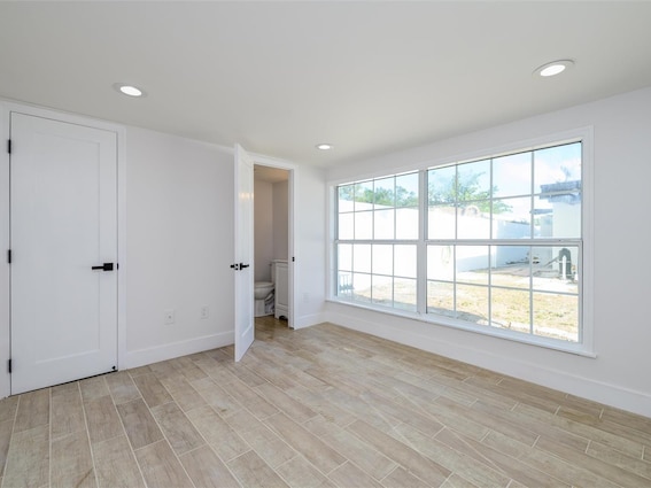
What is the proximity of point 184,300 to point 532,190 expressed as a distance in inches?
139

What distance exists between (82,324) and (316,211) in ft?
9.52

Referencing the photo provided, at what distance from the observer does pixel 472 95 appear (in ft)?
7.38

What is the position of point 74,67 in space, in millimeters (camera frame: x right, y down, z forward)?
(-1541, -1085, 1922)

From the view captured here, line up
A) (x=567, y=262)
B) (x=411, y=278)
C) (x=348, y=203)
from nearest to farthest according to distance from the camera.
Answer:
1. (x=567, y=262)
2. (x=411, y=278)
3. (x=348, y=203)

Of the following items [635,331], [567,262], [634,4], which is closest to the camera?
[634,4]

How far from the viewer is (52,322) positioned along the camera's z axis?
8.44 ft

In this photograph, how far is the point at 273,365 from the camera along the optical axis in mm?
2972

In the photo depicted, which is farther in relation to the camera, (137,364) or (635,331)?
(137,364)

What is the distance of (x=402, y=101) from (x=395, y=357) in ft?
7.87

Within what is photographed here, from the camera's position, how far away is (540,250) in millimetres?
2685

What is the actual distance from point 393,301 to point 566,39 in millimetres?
2922

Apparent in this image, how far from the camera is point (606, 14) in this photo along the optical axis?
1435mm

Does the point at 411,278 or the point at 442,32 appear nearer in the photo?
the point at 442,32

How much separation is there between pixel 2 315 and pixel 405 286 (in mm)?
3677

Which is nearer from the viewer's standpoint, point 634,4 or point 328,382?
point 634,4

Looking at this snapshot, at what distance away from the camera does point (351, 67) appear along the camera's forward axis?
1888 millimetres

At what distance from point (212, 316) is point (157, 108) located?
2.14m

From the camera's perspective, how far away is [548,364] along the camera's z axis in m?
2.54

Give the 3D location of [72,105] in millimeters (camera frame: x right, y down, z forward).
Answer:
(-1989, -1095, 2469)

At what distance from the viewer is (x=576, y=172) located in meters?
2.50

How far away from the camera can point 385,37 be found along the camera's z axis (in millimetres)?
1611

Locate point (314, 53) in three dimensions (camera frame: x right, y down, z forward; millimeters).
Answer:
(-63, -1075, 1747)
